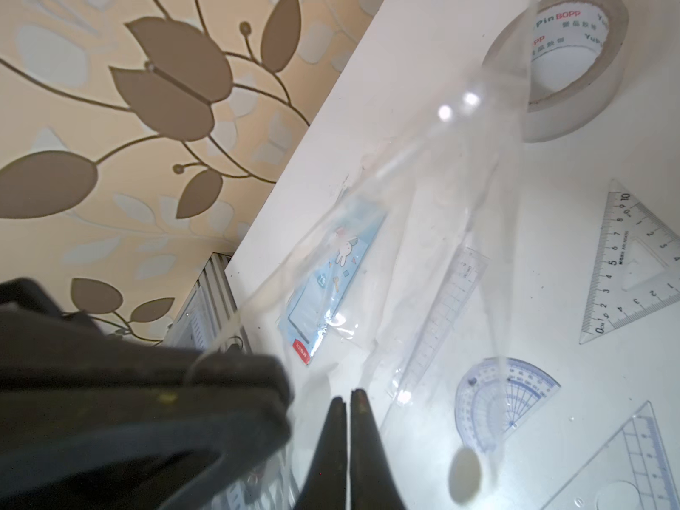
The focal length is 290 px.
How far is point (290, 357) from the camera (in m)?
0.399
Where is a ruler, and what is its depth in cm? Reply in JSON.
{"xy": [648, 268], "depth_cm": 19.2}
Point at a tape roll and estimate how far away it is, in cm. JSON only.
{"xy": [580, 30], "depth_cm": 23.4}
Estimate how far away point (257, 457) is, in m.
0.075
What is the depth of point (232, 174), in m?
0.550
